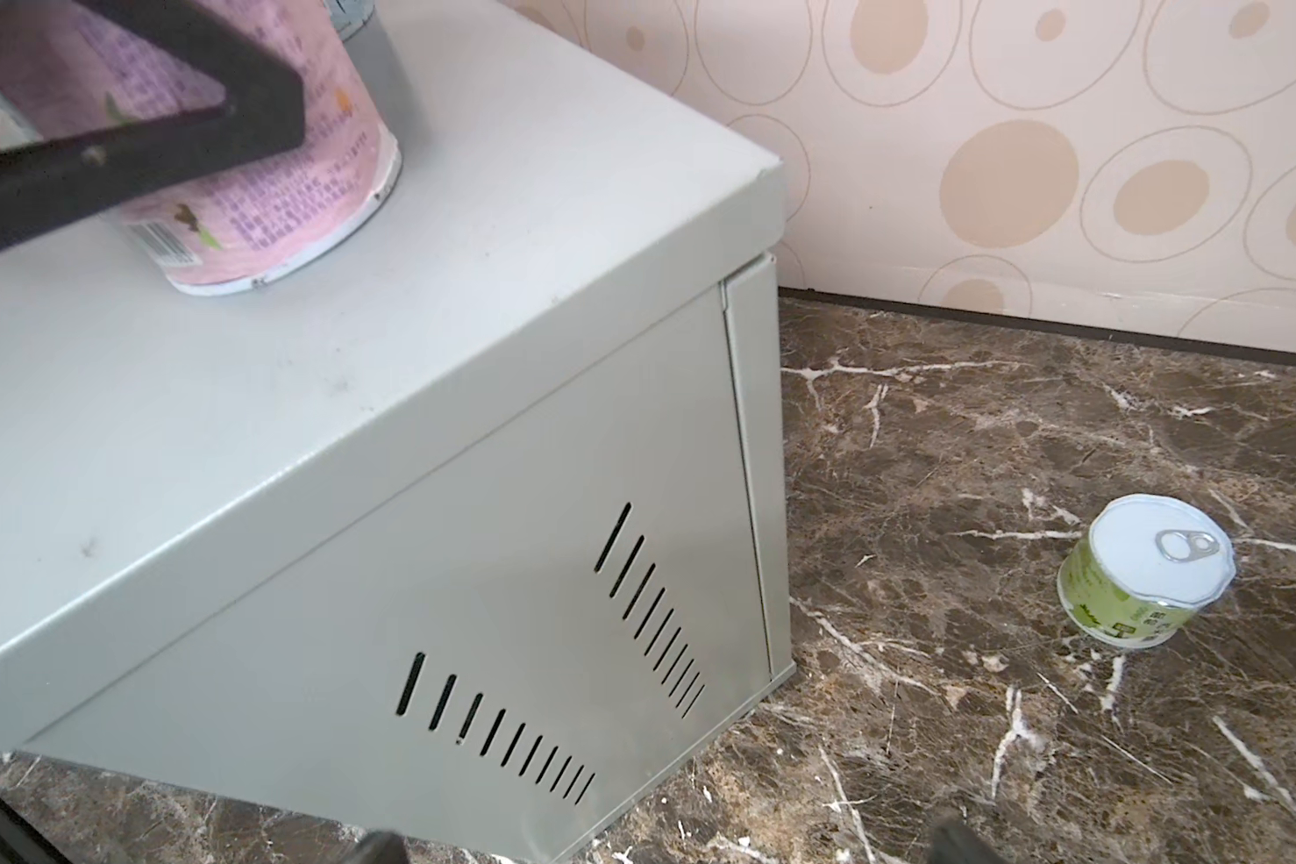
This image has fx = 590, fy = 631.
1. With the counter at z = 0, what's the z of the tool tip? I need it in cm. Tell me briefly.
I'd estimate 32.6 cm.
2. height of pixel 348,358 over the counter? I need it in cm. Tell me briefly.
Its height is 35.3 cm.
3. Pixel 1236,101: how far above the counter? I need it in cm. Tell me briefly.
Its height is 16.3 cm.
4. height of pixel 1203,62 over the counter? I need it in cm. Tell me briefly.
It's 18.5 cm up.
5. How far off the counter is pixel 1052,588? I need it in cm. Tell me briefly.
It's 0.0 cm up.
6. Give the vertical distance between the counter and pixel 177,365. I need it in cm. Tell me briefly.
It's 35.3 cm up.
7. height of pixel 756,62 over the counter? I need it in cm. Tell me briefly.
It's 18.9 cm up.
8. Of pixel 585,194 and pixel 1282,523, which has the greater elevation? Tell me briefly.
It's pixel 585,194.
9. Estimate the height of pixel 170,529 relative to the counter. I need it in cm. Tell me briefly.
Its height is 35.2 cm.
